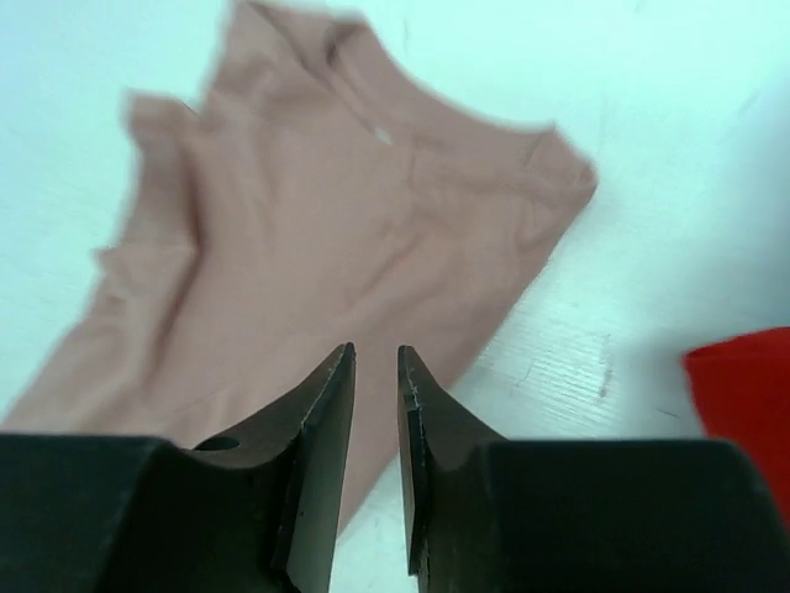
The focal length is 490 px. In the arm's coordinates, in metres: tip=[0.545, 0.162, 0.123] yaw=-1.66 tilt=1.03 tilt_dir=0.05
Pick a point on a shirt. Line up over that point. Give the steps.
Shirt: pixel (358, 247)
Spot straight below the gripper: (433, 360)
Error right in the image: about -0.043 m
Error up in the image: about 0.063 m
Image right, in the arm's axes = (cos(yaw), sin(yaw)) = (cos(-1.66), sin(-1.66)) = (-0.089, -0.996)
Image up, in the arm's axes = (-sin(yaw), cos(yaw)) = (0.996, -0.089)
Move = error right * image right + error up * image up = -0.043 * (-0.089, -0.996) + 0.063 * (0.996, -0.089) = (0.067, 0.037) m
Goal = tip + move = (0.545, 0.162) + (0.067, 0.037) = (0.612, 0.199) m
Length of the move = sqrt(0.067^2 + 0.037^2) = 0.077 m
Lined up before the move (within 0.02 m)? 0.077 >= 0.02, so no
